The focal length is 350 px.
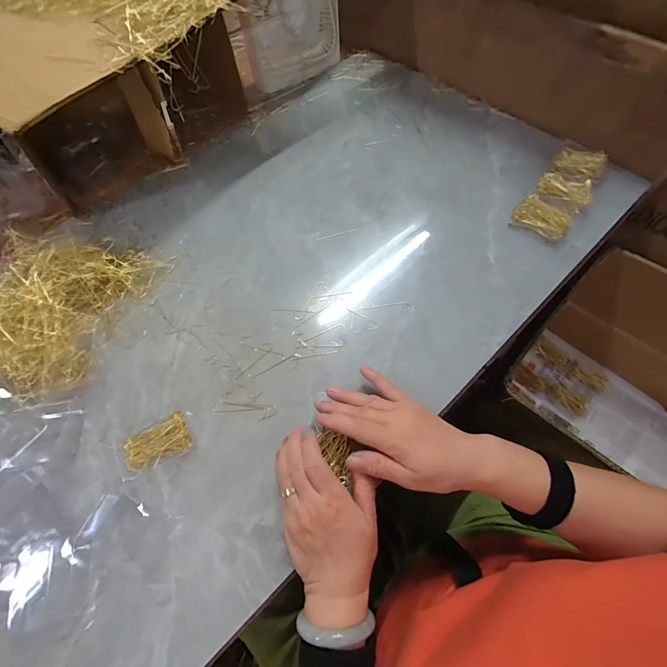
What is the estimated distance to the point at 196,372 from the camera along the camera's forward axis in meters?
0.42

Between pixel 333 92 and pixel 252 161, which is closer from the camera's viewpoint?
pixel 252 161

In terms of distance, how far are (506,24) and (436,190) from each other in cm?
26.5

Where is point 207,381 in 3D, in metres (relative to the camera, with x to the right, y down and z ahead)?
(-0.151, 0.058, 0.414)

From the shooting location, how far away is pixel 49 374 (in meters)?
0.40

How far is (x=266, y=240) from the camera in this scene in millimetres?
505

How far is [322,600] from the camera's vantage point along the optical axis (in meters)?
0.29

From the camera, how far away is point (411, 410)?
0.35 metres

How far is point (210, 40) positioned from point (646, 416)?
108.2cm

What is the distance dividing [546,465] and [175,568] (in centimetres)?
36.5

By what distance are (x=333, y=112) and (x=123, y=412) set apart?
62.1 centimetres

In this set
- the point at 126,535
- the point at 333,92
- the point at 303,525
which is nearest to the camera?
the point at 303,525

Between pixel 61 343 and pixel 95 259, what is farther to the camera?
pixel 95 259

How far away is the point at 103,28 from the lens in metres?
0.42

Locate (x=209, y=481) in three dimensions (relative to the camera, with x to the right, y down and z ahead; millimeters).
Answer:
(-131, 157, 366)

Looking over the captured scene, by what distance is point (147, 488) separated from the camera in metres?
0.36

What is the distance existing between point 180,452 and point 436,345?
31.9 centimetres

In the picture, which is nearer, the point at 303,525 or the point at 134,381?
the point at 303,525

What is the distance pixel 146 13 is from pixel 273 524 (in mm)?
613

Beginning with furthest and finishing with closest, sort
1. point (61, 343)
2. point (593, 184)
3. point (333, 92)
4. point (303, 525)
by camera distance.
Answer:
point (333, 92), point (593, 184), point (61, 343), point (303, 525)

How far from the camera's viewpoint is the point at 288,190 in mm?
559

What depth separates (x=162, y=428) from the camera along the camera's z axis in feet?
1.26

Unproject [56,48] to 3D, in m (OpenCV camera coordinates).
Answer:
(-0.328, -0.338, 0.409)
